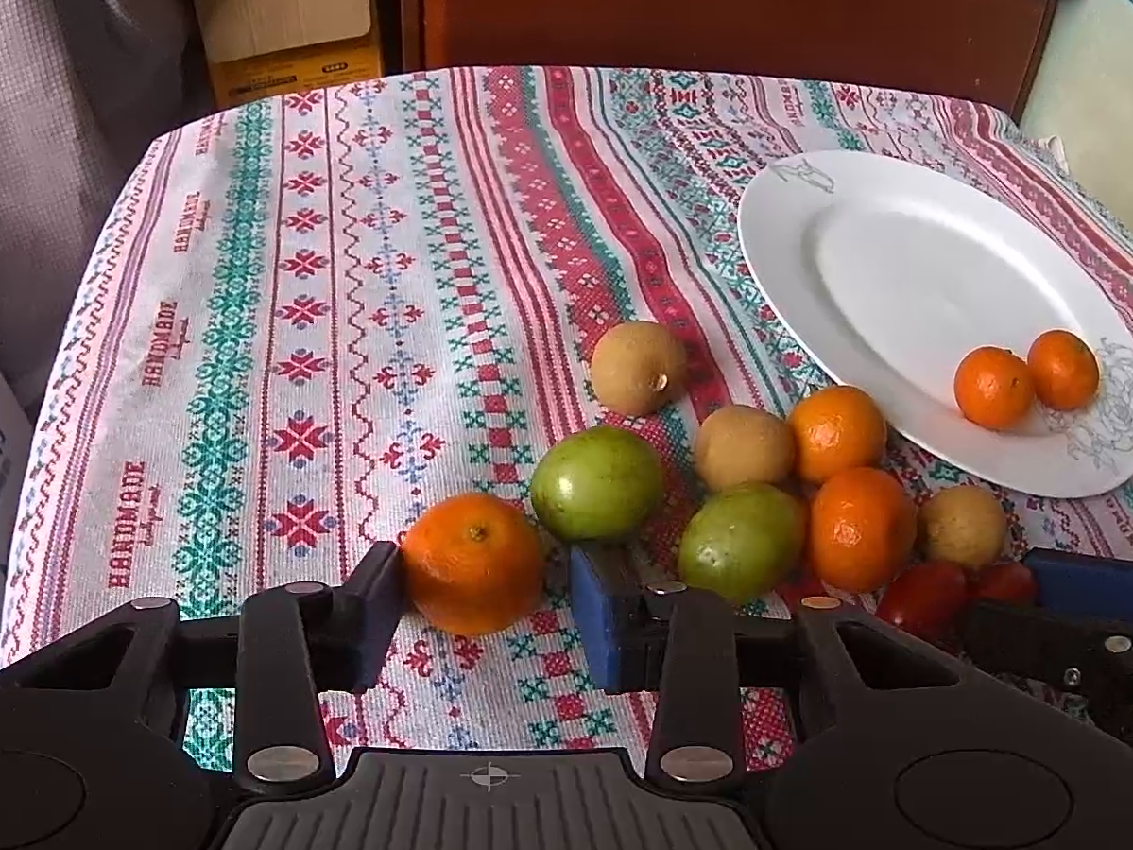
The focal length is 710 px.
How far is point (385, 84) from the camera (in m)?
0.32
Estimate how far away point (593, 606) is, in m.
0.12
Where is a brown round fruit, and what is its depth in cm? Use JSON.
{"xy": [640, 360], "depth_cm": 19.8}
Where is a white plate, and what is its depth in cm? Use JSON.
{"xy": [886, 266], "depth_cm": 26.4}
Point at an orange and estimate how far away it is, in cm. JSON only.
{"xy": [472, 552], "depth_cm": 15.1}
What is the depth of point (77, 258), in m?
0.43
